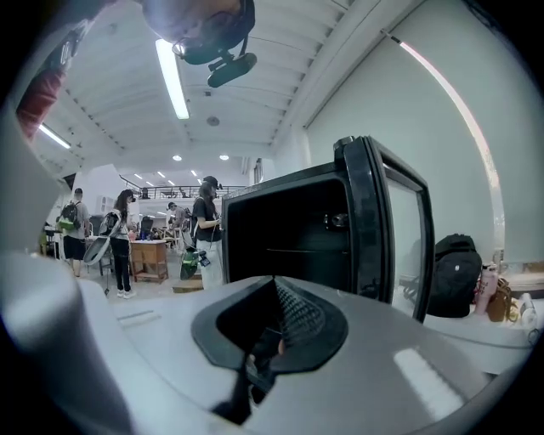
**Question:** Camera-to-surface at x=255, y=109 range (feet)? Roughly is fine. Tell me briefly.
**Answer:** I'd estimate 6 feet.

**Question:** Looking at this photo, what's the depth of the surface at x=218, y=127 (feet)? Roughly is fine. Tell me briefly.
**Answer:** I'd say 7 feet.

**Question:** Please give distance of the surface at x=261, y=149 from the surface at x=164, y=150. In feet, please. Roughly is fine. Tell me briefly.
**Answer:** About 8 feet.

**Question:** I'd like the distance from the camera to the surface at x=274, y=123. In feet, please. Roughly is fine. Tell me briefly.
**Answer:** That's 7 feet.

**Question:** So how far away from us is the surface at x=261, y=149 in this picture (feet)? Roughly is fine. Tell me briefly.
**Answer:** The camera is 9 feet from the surface at x=261, y=149.

